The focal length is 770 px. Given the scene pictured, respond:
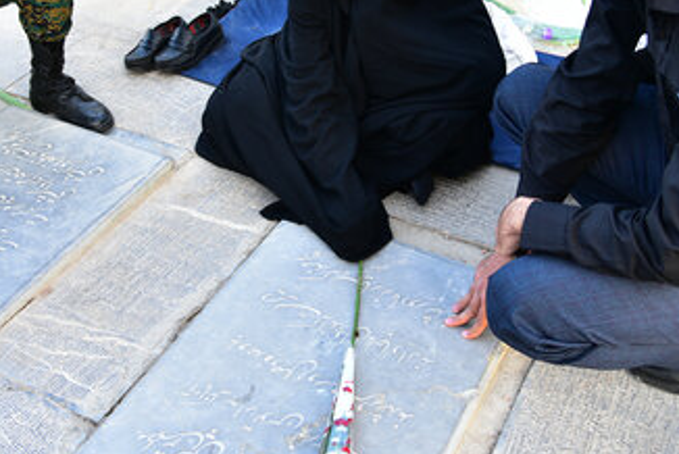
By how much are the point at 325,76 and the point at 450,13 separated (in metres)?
0.47

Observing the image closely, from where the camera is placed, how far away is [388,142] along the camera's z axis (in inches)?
99.0

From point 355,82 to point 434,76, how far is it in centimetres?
26

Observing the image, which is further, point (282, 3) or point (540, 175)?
point (282, 3)

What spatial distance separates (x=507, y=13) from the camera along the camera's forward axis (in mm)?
3473

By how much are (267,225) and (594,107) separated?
105 cm

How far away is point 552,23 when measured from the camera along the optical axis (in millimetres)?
3404

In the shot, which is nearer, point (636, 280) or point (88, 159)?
point (636, 280)

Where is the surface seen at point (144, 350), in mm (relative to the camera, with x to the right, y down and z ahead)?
(-530, 333, 2102)

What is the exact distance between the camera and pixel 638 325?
1701mm

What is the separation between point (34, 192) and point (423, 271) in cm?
132

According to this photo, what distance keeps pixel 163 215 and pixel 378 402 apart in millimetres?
989

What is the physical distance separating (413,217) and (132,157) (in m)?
1.00

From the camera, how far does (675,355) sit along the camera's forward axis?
71.0 inches

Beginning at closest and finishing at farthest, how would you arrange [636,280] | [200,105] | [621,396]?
1. [636,280]
2. [621,396]
3. [200,105]

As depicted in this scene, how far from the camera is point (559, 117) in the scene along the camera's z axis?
2.03 meters

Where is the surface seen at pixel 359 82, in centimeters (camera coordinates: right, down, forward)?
(6, -47, 249)

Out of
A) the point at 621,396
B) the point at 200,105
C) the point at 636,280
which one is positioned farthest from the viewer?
the point at 200,105

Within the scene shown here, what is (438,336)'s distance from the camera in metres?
2.08

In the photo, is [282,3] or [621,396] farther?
[282,3]

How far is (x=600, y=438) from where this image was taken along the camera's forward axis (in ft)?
6.29

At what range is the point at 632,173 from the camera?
2.10 meters

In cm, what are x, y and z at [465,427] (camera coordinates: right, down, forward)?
(30, 48, 193)
